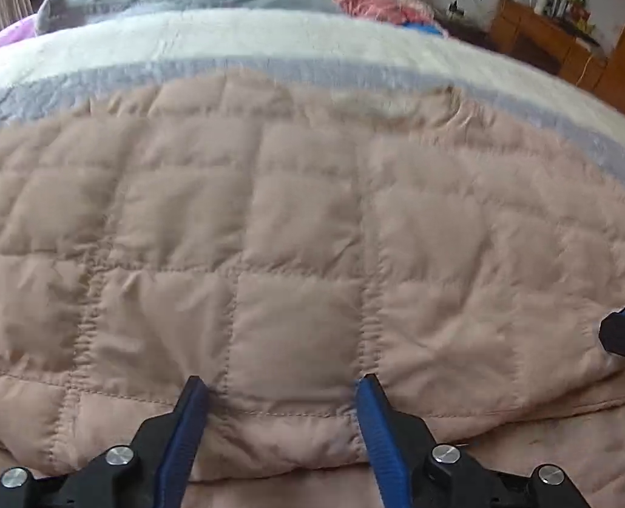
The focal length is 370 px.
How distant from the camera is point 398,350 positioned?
13.2cm

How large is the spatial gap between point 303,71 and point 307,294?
251mm

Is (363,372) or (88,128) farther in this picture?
(88,128)

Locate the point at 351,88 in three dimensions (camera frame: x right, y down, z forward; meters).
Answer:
(0.035, -0.141, 0.295)

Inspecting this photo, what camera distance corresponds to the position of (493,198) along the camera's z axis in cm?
19.3

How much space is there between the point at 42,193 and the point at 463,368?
201 mm

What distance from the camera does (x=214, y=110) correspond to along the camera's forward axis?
0.215m

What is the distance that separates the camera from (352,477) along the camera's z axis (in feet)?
0.386

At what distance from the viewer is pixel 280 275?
0.460 feet

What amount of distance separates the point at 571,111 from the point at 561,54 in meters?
1.915

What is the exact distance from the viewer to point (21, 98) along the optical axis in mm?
257

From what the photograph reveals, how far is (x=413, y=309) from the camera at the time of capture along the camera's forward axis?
0.142 m

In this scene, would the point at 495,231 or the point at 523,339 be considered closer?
the point at 523,339

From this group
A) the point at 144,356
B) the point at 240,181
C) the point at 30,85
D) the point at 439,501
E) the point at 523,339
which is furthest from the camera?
the point at 30,85

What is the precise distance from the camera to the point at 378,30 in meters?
0.439

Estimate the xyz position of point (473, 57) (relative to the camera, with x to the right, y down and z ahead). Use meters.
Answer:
(0.235, -0.286, 0.448)

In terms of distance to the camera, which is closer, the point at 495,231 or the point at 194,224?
the point at 194,224

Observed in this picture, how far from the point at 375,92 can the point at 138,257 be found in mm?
240

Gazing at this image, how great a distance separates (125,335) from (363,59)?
1.161 ft

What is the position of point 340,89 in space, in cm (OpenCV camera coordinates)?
(2.4, -13.3, 28.1)

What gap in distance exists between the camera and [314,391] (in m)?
0.120

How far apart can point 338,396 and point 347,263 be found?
0.053 meters

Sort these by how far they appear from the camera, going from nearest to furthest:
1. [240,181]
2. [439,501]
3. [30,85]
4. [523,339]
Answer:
[439,501] < [523,339] < [240,181] < [30,85]
